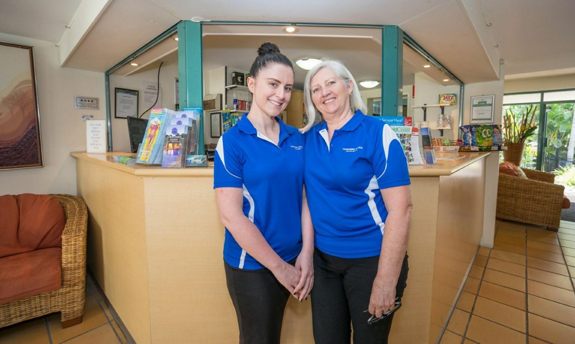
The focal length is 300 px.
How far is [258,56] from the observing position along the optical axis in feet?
3.74

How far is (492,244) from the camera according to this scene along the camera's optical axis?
377cm

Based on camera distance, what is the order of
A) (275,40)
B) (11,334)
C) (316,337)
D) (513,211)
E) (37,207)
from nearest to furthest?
(316,337), (11,334), (37,207), (275,40), (513,211)

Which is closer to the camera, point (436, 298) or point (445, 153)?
point (436, 298)

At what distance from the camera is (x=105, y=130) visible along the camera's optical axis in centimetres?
278

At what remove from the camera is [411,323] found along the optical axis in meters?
1.61

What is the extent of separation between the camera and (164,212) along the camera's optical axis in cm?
151

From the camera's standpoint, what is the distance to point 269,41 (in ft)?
10.2

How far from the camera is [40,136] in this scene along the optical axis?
2846 millimetres

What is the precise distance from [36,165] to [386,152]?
10.8ft

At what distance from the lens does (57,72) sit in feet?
9.71

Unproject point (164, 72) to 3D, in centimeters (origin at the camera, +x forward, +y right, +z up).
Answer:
(379, -157, 126)

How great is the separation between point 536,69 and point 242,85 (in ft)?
14.3

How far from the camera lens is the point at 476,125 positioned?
11.6 ft

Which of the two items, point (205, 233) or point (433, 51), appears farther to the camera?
point (433, 51)

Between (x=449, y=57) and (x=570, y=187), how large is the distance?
6.28m

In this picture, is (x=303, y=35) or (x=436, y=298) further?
(x=303, y=35)

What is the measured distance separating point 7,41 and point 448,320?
4363 mm

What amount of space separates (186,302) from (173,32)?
1.76m

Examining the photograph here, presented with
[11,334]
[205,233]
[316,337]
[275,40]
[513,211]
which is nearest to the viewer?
[316,337]

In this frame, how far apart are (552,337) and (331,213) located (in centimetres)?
216

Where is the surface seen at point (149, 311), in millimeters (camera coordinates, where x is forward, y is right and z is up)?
(1539, -718, -726)

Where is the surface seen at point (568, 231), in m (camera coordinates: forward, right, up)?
(4.36, 4.14, -0.87)
